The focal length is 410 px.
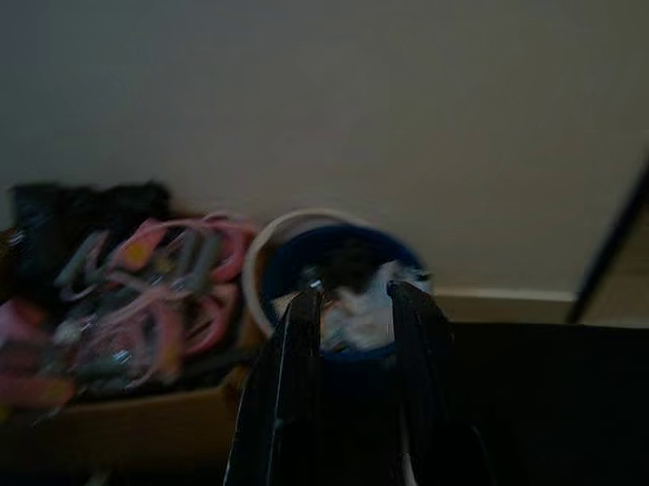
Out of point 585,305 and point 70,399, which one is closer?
point 70,399

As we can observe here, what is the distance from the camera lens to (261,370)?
0.075m

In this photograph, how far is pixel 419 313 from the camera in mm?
92

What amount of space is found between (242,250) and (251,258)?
0.023m

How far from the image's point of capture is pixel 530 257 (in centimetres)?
83.7

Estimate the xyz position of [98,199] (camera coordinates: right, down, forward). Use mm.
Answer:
(-442, -77, 808)

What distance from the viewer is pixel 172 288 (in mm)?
660

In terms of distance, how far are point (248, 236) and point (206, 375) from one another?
258 millimetres

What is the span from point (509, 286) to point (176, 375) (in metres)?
0.687

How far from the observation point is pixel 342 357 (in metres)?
0.633

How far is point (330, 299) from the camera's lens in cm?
76.3

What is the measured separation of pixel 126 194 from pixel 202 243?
0.240 m

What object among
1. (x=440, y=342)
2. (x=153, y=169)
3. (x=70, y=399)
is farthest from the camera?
(x=153, y=169)

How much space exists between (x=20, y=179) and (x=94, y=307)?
39.3cm

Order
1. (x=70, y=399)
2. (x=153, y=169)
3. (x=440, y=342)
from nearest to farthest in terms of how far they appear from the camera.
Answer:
(x=440, y=342)
(x=70, y=399)
(x=153, y=169)

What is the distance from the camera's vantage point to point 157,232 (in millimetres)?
695

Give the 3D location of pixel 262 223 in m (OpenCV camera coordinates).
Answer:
(-0.130, -0.033, 0.859)

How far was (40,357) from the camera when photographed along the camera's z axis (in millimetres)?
605

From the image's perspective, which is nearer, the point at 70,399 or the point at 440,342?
the point at 440,342

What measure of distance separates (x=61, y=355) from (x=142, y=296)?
141 mm

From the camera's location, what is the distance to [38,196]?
2.566ft

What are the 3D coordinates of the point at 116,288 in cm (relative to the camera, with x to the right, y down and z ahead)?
(-34.3, 8.0, 68.0)

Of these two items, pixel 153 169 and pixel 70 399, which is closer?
pixel 70 399
